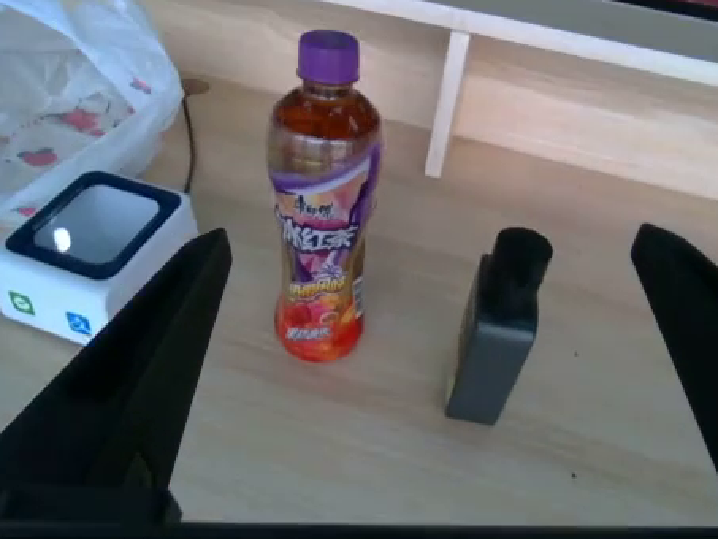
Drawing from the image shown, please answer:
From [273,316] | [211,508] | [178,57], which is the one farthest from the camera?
[178,57]

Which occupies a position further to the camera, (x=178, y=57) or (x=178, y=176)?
(x=178, y=57)

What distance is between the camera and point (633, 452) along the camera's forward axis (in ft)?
1.108

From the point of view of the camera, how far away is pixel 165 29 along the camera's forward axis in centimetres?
68.1

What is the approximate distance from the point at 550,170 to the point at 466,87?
0.138 m

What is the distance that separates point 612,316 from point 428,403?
0.189m

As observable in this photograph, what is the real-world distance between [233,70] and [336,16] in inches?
6.87

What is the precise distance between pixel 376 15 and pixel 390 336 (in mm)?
370

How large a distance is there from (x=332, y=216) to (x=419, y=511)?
0.181m

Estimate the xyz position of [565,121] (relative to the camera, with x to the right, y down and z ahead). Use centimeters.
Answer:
(23.2, -16.8, 56.7)

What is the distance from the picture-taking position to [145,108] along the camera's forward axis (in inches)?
18.34

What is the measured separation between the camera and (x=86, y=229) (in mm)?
372

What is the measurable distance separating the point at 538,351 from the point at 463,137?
1.087 feet

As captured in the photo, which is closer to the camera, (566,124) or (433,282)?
(433,282)

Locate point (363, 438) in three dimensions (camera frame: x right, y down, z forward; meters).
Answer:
(0.003, 0.110, 0.338)

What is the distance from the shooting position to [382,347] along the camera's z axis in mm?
388

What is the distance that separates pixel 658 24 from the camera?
0.481m

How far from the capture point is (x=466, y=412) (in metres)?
0.339

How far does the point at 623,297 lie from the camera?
0.444 meters

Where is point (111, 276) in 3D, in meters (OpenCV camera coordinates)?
(-0.156, 0.004, 0.338)

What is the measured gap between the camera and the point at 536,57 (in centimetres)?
53.7

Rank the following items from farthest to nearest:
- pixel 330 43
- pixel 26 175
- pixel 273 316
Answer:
pixel 26 175 > pixel 273 316 > pixel 330 43

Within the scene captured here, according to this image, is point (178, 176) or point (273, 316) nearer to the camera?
point (273, 316)
